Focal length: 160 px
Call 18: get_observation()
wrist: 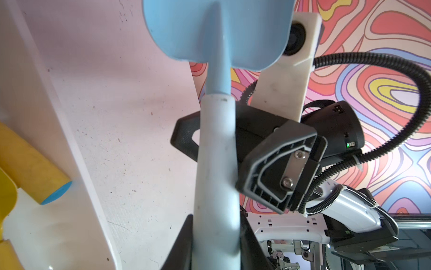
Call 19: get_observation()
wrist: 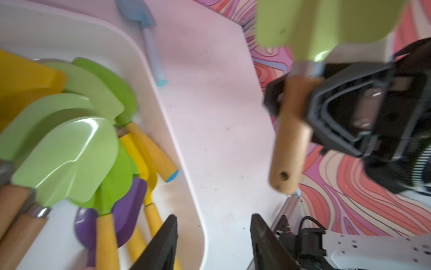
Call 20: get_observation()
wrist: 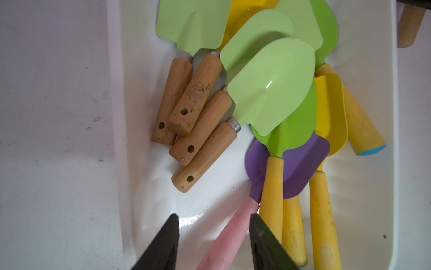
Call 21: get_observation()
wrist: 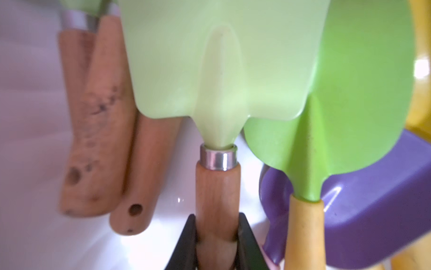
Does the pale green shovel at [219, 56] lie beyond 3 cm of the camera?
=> yes
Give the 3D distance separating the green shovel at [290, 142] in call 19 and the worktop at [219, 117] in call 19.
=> 32.2 cm
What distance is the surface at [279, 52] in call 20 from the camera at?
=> 16.3 cm
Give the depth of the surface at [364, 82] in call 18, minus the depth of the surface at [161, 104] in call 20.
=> 38.5 cm
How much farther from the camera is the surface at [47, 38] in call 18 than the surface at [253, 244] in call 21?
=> 12.5 cm
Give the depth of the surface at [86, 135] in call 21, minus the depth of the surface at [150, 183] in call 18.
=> -25.7 cm
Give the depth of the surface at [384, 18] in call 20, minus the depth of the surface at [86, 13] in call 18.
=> -9.3 cm
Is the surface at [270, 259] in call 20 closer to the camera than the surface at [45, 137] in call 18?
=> yes
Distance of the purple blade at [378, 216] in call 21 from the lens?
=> 9.3 cm
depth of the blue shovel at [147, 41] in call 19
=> 31.5 cm
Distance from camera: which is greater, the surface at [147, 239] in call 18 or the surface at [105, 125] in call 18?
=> the surface at [147, 239] in call 18
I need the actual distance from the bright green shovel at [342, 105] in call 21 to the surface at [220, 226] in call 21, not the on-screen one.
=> 7.9 cm
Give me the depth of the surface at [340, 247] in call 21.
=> 9.4 cm
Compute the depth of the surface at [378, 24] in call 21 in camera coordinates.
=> 6.3 cm
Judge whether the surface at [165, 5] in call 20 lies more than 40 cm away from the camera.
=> no
